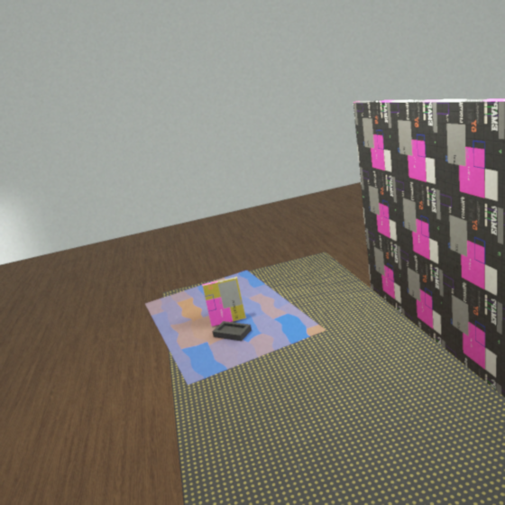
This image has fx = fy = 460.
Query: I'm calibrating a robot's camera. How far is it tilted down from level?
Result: 20°
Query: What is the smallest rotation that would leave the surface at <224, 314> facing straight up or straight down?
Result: 74°
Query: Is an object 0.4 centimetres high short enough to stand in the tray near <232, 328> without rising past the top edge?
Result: yep
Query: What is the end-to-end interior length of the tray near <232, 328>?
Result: 6.1 centimetres
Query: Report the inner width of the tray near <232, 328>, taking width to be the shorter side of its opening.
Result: 3.3 centimetres
